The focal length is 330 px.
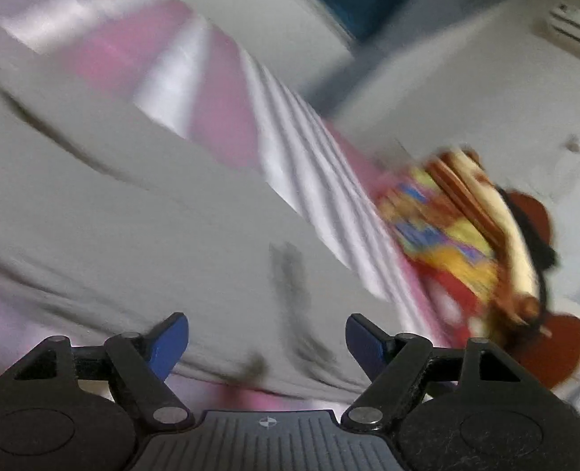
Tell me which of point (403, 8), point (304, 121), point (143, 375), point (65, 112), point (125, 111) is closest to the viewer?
point (143, 375)

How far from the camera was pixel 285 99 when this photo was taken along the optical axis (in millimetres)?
839

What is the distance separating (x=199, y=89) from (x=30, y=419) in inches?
17.30

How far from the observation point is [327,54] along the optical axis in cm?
180.9

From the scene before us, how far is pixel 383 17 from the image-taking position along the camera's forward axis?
171.7cm

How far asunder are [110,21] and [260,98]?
0.33 metres

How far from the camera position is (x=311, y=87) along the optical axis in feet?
6.36

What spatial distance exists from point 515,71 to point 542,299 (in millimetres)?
1556

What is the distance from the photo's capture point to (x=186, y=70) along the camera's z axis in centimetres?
42.2

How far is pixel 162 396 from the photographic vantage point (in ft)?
0.21

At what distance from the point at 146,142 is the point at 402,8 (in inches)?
81.63

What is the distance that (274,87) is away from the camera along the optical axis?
86.4 cm

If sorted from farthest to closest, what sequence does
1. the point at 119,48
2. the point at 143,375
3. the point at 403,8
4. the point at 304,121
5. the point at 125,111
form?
1. the point at 403,8
2. the point at 304,121
3. the point at 119,48
4. the point at 125,111
5. the point at 143,375

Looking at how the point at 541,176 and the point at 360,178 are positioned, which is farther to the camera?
the point at 541,176

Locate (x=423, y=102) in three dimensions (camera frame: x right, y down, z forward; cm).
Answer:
(89.0, -86.6, 191.8)

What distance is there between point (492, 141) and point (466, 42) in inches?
37.06

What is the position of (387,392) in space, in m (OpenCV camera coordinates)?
(0.024, 0.037, 0.071)

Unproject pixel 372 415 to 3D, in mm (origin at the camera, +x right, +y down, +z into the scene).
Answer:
(18, 38, 61)

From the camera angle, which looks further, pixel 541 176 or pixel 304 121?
pixel 541 176

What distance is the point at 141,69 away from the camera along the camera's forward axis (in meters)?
0.32

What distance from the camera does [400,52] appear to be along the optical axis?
1.81m

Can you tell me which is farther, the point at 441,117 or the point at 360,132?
the point at 360,132

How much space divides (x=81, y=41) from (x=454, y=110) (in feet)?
6.48
